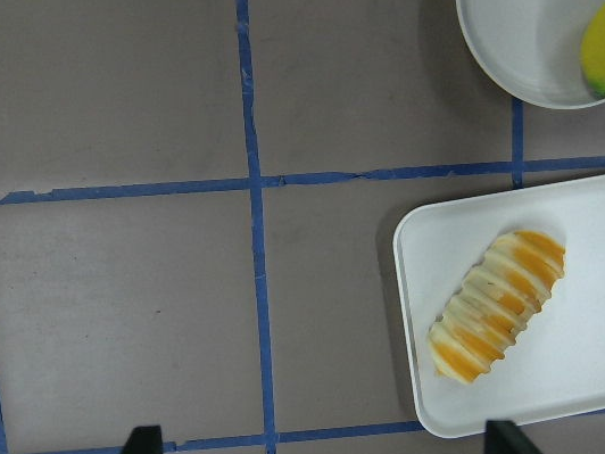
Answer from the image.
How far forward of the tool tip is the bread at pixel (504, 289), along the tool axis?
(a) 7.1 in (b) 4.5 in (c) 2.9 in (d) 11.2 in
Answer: (d) 11.2 in
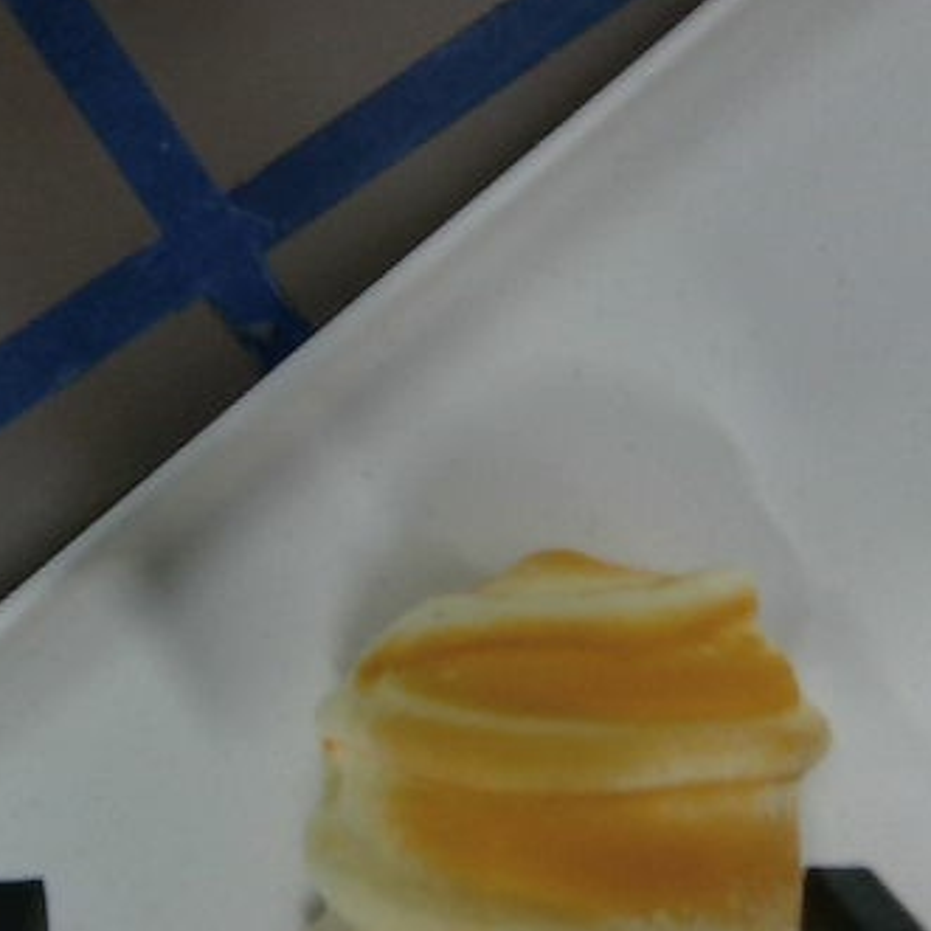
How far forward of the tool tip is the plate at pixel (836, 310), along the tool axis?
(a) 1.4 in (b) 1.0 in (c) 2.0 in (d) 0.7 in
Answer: (a) 1.4 in
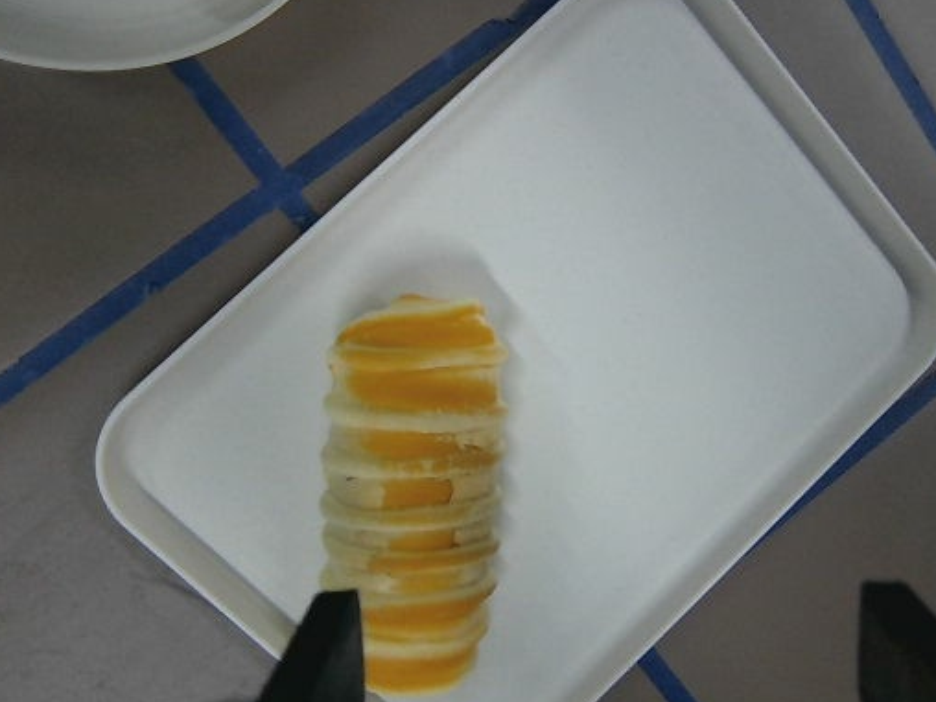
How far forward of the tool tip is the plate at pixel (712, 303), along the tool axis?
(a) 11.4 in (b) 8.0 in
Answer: (b) 8.0 in
